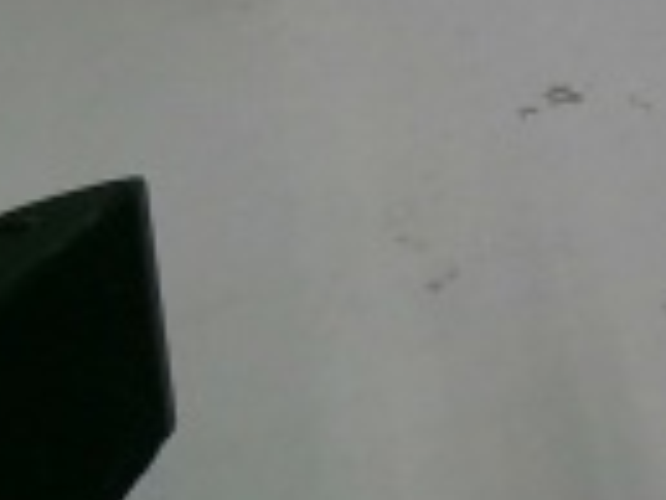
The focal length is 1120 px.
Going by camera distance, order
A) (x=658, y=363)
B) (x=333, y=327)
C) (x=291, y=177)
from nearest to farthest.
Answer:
(x=658, y=363), (x=333, y=327), (x=291, y=177)

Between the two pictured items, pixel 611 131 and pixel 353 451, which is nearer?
pixel 353 451

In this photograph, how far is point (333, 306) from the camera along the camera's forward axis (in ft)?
0.85

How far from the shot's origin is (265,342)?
0.26 meters

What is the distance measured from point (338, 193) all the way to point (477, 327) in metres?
0.05

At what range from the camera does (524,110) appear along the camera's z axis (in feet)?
0.91

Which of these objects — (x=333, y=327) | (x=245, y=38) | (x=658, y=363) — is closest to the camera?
(x=658, y=363)

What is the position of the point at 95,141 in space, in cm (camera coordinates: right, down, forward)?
(-5.6, -2.7, 29.5)

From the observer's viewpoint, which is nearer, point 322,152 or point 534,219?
point 534,219

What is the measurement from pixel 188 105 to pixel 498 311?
0.325 feet

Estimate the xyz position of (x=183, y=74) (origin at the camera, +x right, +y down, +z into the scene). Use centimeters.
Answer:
(-3.7, -4.5, 30.1)

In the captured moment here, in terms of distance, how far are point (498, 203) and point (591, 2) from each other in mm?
67

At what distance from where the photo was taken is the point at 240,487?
24.3cm

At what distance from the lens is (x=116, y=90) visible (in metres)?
0.30

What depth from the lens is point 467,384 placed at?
0.24 metres

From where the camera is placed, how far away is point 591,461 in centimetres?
23.0

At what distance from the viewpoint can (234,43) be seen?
0.30 metres

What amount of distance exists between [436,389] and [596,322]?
38 mm

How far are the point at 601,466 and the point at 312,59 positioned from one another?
13.1 centimetres

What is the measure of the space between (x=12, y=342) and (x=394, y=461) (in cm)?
16.7

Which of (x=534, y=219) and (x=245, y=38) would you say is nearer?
(x=534, y=219)

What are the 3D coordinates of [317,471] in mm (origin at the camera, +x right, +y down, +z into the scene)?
(-2, 45, 241)

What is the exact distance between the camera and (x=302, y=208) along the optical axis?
10.79 inches
